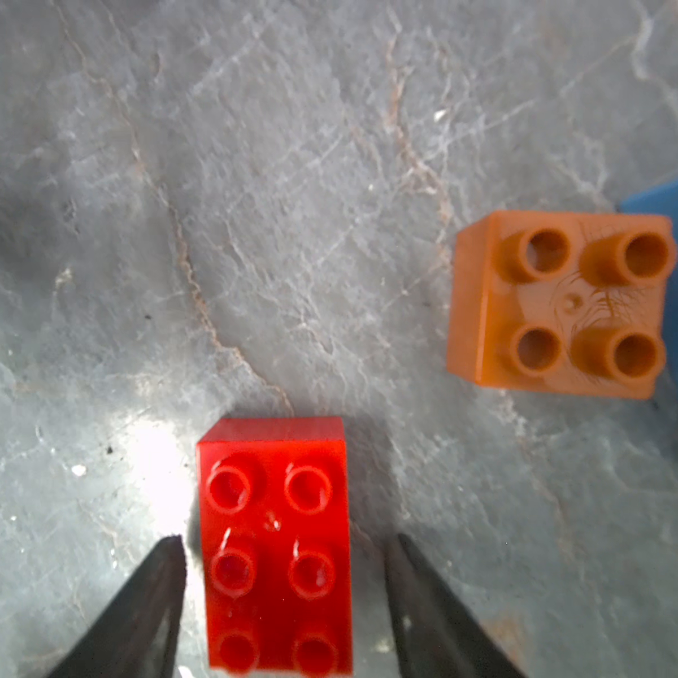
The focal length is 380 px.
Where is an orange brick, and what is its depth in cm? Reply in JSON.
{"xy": [560, 305], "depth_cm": 7.1}
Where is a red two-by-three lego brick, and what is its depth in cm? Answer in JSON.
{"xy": [274, 499], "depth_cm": 7.9}
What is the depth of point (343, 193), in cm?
9.3
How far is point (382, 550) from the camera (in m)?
0.097
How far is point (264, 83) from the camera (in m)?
0.093
